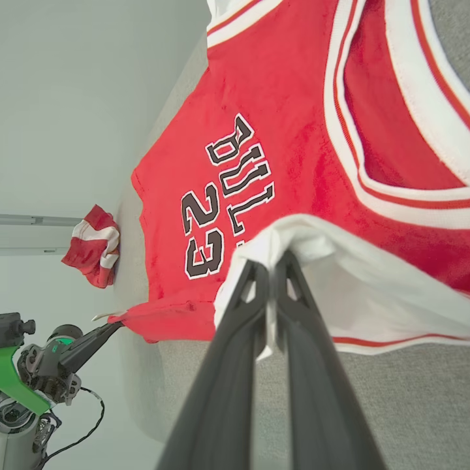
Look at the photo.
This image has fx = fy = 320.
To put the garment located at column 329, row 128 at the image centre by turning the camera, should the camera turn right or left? right
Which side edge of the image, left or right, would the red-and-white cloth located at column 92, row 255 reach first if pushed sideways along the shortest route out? left
